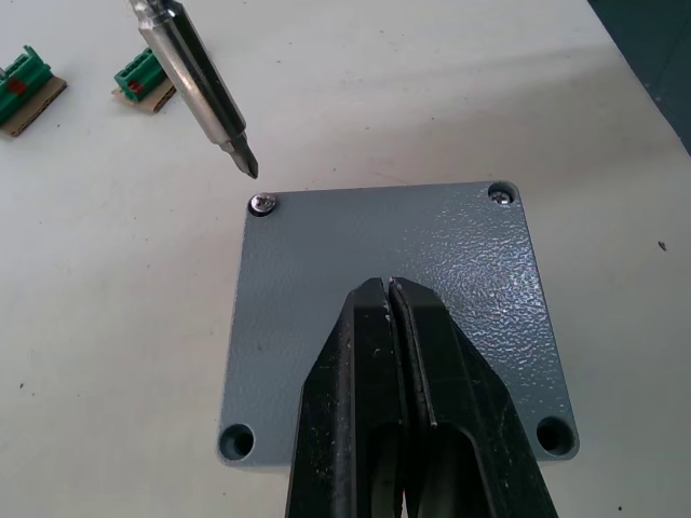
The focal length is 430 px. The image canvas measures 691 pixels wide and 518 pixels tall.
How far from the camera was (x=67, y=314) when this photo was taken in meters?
0.170

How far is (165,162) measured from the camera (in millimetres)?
206

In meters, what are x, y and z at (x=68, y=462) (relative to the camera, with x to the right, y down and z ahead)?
(-0.095, 0.071, 0.143)

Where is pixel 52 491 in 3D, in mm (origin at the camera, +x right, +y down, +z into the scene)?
(-98, 78, 139)

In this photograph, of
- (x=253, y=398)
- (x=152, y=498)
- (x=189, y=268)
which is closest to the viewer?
(x=253, y=398)

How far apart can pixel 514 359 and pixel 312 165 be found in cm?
13.2

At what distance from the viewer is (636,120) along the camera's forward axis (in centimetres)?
19.9

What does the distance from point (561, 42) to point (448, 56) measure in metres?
0.062

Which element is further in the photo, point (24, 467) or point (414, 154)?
point (414, 154)

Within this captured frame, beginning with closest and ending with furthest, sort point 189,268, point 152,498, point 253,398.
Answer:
point 253,398, point 152,498, point 189,268

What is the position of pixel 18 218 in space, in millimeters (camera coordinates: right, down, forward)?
(-154, -18, 196)

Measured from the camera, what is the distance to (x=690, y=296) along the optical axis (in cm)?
15.7

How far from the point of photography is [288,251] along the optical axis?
0.383 ft

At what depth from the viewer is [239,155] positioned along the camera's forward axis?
0.408 ft

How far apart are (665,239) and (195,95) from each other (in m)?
0.180

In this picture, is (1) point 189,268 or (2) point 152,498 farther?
(1) point 189,268

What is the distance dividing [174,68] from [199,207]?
105 millimetres

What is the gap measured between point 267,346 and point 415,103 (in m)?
0.157

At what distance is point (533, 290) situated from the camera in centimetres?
10.6

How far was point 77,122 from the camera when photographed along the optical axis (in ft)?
0.740

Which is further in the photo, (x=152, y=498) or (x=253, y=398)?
(x=152, y=498)

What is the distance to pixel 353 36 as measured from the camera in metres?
0.242

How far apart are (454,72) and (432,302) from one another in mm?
181
